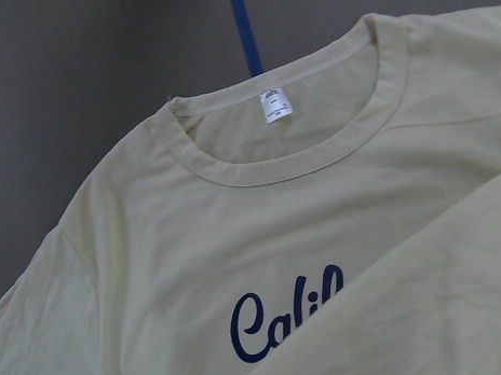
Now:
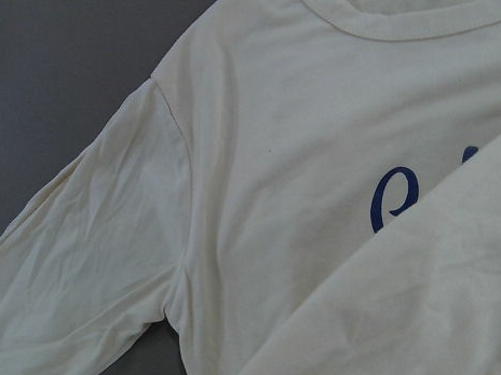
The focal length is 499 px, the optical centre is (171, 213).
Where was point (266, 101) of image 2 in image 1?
[149, 239]
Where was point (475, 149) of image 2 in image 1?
[304, 278]
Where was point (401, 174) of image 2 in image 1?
[251, 299]
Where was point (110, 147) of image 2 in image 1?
[37, 276]
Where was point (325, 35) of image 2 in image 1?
[190, 181]
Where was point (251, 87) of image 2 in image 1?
[137, 227]
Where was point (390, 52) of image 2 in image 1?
[238, 196]
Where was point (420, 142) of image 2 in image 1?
[262, 273]
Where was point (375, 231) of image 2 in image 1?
[229, 348]
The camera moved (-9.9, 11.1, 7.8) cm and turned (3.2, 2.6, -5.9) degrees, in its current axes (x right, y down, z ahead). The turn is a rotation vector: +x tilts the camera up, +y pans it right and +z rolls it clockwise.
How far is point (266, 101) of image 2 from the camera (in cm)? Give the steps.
In image 1: (149, 239)
Lens distortion: small
With the camera's turn undone = (149, 239) rotated by (-3.2, -2.6, 5.9) degrees = (122, 264)
Disparity in y = 264 - 101 = 163 px
Pixels from centre = 264 - 213 = 51 px
Depth = (focal length * move down - pixels from centre * move ahead) / disparity = (499 * 11.1 - 51 * 7.8) / 163 = (5538.9 - 397.8) / 163 = 5141.1 / 163 = 31.5 cm
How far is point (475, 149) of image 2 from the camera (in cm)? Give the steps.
In image 1: (304, 278)
Lens distortion: small
With the camera's turn undone = (304, 278) rotated by (-3.2, -2.6, 5.9) degrees = (272, 318)
Disparity in x = 272 - 475 = -203 px
Pixels from centre = 272 - 171 = 101 px
Depth = (focal length * move right - pixels from centre * move ahead) / disparity = (499 * (-9.9) - 101 * 7.8) / (-203) = (-4940.1 - 787.8) / (-203) = -5727.9 / (-203) = 28.2 cm
